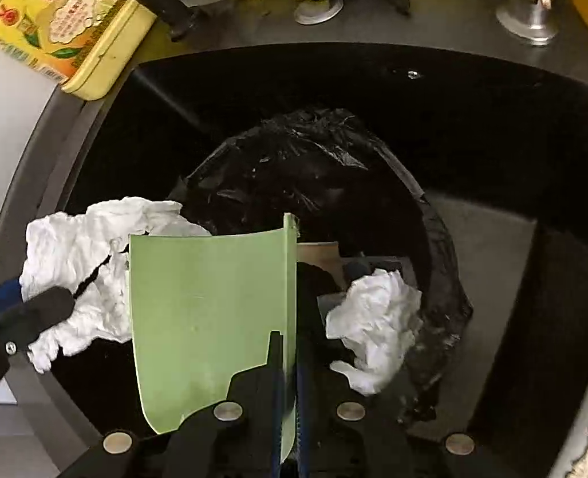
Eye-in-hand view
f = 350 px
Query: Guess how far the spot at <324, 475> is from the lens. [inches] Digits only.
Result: 2.4
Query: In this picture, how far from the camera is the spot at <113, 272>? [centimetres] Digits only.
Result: 15.5
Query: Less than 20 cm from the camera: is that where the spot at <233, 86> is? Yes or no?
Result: No
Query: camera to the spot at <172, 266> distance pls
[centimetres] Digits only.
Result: 13.3
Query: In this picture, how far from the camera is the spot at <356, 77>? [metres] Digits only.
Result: 0.219
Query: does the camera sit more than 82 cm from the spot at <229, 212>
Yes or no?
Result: No
